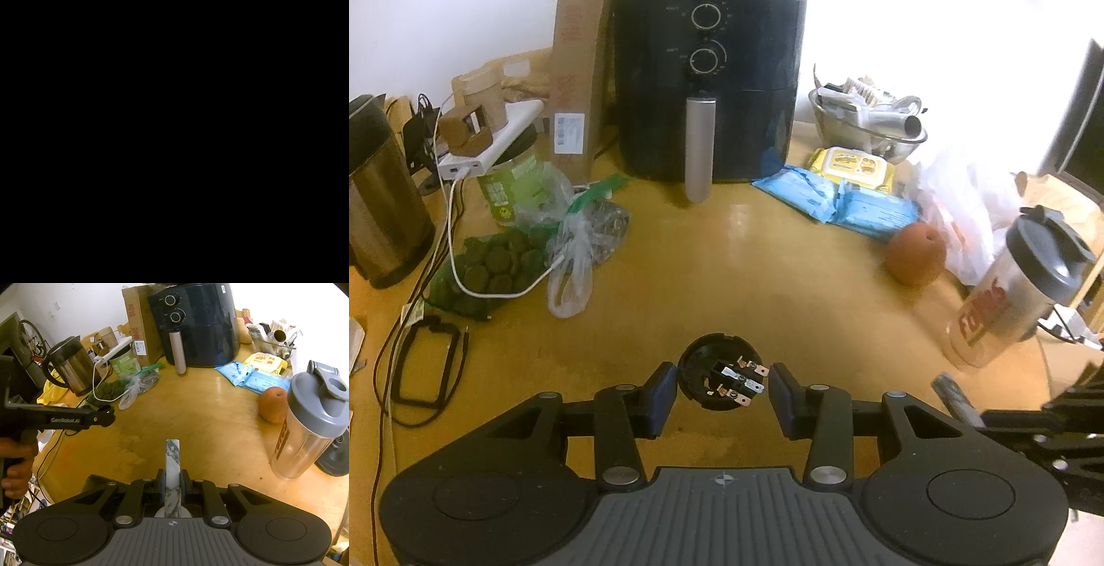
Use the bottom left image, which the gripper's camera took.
Depth reading at the shaker bottle at 309,426?
(A) 5.9 cm (B) 12.2 cm
B
What distance separates the point at 62,466 from the shaker bottle at 309,426?
(A) 56.3 cm (B) 31.4 cm (C) 100.7 cm
A
I need to know: is the orange fruit at 272,405 nearer the camera than the grey-white marbled bar at 173,457 is?
(A) No (B) Yes
A
Of the two, the point at 138,503 and the steel kettle at 70,366, which is closest to the camera?
(A) the steel kettle at 70,366 (B) the point at 138,503
B
Does the gap between the lens and the point at 210,480 exceed 40 cm?
(A) Yes (B) No
B
